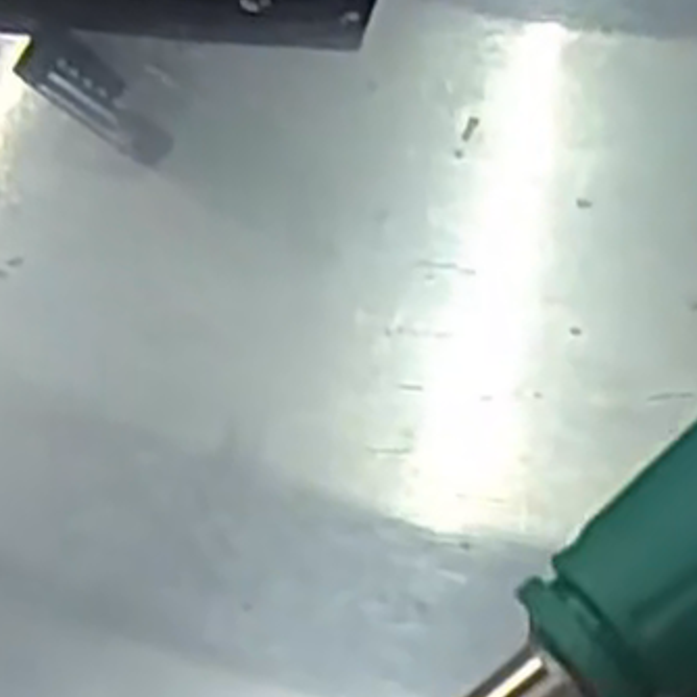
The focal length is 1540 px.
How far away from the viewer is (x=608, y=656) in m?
0.22

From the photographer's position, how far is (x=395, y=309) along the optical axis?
0.44 meters

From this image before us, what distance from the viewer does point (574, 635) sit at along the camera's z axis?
0.22 meters

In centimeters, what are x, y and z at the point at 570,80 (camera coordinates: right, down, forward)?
(7.3, -8.8, 51.3)

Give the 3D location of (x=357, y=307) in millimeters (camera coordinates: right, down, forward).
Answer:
(3, -12, 444)

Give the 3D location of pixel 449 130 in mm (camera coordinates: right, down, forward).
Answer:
(32, -70, 501)

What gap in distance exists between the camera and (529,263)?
452 millimetres

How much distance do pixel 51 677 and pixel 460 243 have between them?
18.1cm

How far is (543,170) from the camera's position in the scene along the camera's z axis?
48.3cm

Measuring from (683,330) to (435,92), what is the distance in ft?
0.45

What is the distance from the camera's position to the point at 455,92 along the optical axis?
0.52m

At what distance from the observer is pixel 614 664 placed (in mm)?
220

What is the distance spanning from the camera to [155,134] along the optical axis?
70.4 cm

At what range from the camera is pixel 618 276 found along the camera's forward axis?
0.45 metres
